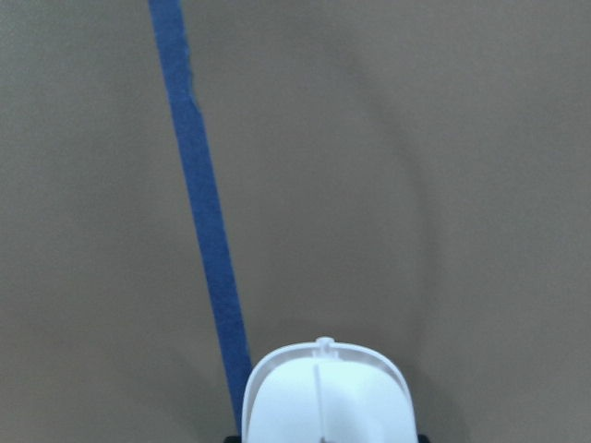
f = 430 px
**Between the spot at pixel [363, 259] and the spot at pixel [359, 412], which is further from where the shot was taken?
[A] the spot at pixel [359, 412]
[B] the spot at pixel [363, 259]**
B

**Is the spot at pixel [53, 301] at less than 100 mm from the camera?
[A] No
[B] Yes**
A

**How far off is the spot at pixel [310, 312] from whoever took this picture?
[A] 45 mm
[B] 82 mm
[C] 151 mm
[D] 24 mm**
C

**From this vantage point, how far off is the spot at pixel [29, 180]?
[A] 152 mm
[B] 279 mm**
A

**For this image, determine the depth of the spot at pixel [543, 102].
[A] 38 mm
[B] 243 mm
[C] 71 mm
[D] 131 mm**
D

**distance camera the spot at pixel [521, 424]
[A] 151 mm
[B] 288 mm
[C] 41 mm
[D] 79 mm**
A

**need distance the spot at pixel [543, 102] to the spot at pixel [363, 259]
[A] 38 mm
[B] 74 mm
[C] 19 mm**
B

